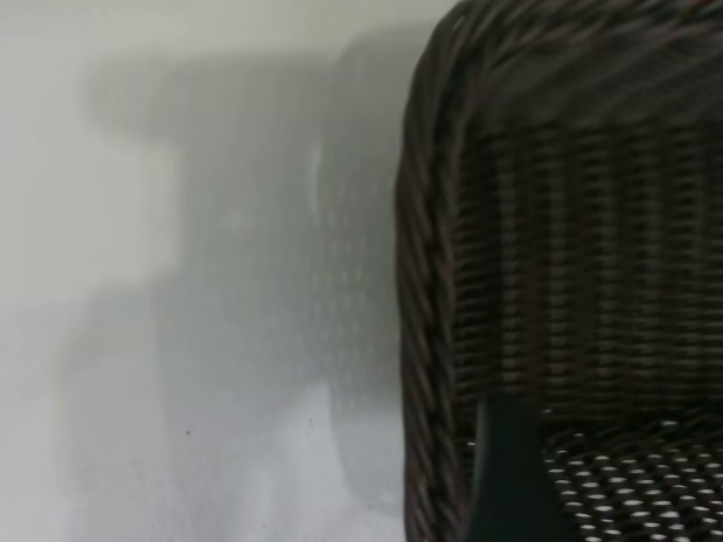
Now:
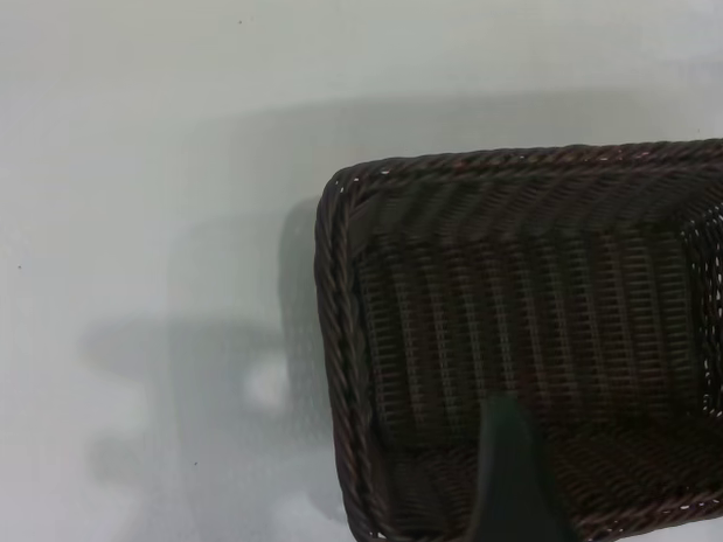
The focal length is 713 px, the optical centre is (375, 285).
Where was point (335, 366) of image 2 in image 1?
[422, 372]
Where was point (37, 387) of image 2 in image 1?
out of view
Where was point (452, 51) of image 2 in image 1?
out of view
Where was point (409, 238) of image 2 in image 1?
[529, 116]
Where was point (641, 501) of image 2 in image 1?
out of view
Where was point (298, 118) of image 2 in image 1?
out of view
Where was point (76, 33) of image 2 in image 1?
out of view
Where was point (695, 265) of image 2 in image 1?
out of view
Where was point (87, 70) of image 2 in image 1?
out of view
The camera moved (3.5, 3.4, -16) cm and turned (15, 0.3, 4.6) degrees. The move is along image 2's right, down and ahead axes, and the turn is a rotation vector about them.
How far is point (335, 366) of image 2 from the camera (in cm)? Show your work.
Same point in image 1: (422, 372)
Lens distortion: small
With the camera's turn undone = (422, 372) rotated by (-15, -0.3, -4.6) degrees = (437, 568)
Shift in y = 568 − 366 = 202 px
Pixels from centre = 568 − 285 = 283 px
Depth = (focal length × move down − pixels from centre × move ahead) / shift = (713 × 3.4 − 283 × (-16)) / 202 = (2424.2 − (-4528)) / 202 = 6952.2 / 202 = 34.4 cm
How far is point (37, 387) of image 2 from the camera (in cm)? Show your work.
Same point in image 1: out of view, so can't triangulate
Depth by eye ≈ 40.4 cm
